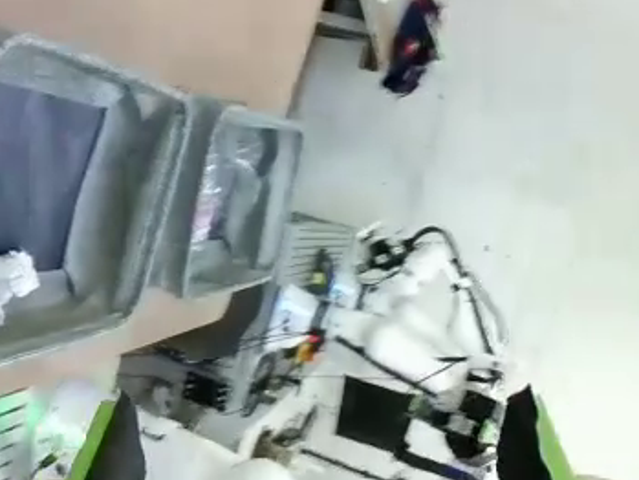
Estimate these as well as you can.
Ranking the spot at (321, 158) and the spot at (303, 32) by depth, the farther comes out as the spot at (321, 158).
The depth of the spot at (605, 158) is eleven feet.
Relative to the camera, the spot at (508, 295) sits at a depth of eleven feet.
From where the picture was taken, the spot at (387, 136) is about twelve feet away.
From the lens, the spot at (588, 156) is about eleven feet away.
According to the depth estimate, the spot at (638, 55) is ten feet from the camera.
